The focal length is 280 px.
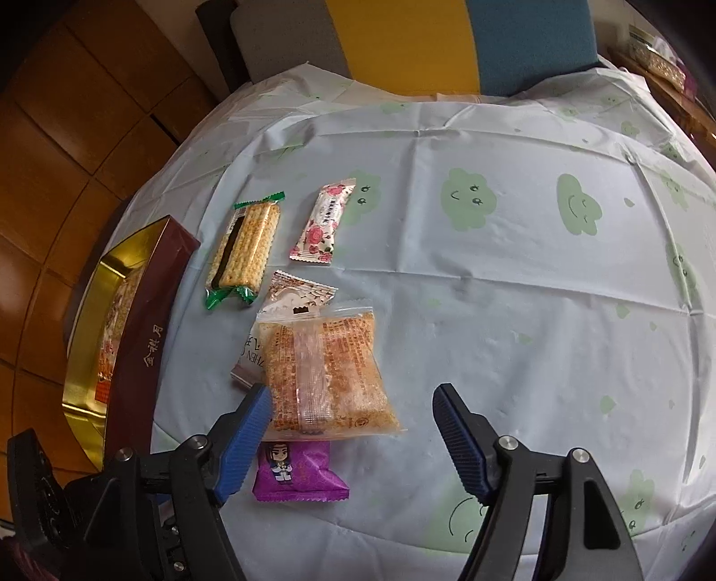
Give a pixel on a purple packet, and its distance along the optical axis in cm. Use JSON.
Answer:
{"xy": [300, 469], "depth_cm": 12.1}

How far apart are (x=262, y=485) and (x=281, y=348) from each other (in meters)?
0.08

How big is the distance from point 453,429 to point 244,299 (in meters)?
0.17

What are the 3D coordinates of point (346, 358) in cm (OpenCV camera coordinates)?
(-0.3, 2.4, 14.1)

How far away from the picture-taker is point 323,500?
11.9 cm

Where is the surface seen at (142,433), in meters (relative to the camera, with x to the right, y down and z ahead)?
(-0.197, 0.115, 0.185)

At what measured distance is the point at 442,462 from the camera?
0.13 metres

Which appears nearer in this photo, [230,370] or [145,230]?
[230,370]

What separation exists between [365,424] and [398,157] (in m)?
0.22

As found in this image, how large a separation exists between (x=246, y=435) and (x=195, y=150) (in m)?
0.59

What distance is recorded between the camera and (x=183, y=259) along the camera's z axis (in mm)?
243

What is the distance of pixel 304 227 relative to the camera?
222 mm

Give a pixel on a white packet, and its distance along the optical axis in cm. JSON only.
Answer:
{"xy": [291, 300], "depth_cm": 18.1}

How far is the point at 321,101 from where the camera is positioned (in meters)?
0.45

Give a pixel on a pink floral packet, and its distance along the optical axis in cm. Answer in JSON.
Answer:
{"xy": [325, 219], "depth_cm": 20.1}

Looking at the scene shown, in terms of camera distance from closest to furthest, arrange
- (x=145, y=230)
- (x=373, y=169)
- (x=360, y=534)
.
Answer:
(x=360, y=534) < (x=373, y=169) < (x=145, y=230)

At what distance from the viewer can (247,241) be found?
0.21 metres

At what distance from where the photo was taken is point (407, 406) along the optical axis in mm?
146

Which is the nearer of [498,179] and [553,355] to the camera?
[553,355]

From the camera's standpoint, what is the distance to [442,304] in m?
0.16

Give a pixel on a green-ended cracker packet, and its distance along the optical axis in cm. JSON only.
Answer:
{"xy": [246, 250], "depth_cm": 20.8}
